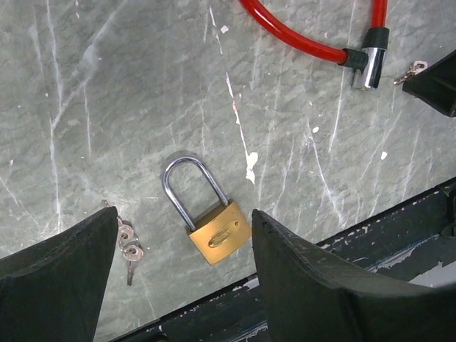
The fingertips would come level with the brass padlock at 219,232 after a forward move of eight centimetres.
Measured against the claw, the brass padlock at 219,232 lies right.
